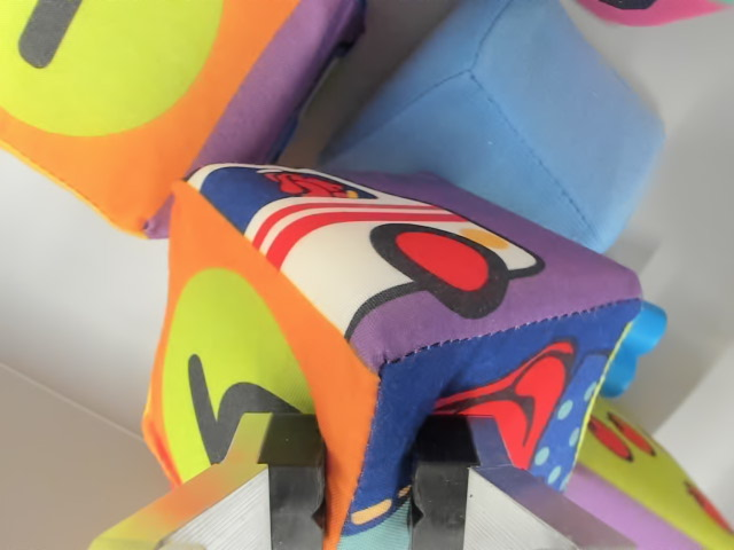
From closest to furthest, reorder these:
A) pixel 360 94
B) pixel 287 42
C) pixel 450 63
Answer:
pixel 287 42 → pixel 450 63 → pixel 360 94

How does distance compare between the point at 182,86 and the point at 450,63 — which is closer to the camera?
the point at 182,86

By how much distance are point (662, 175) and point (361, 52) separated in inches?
4.46

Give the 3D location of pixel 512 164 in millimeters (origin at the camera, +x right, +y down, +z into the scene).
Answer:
(36, -30, 156)

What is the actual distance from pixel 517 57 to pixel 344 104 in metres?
0.07

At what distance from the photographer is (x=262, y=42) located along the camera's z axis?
0.12 meters

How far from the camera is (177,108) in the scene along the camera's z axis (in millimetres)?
128

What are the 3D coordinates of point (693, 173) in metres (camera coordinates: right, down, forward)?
(0.112, -0.036, 0.206)

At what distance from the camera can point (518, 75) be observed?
6.11 inches

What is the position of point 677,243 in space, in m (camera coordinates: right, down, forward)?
(0.110, -0.012, 0.214)

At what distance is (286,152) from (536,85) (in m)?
0.09

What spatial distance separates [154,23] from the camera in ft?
0.40

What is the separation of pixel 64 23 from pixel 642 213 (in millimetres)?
186

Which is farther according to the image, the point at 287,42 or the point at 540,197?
the point at 540,197

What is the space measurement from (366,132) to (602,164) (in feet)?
0.23

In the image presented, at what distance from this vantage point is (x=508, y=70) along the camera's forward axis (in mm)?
153

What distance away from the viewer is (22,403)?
0.21 m

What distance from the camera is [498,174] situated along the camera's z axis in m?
0.16

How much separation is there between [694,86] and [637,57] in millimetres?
23

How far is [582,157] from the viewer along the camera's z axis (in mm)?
164

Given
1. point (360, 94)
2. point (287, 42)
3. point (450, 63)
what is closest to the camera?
point (287, 42)

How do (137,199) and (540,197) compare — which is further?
(540,197)

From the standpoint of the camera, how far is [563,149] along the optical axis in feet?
0.53
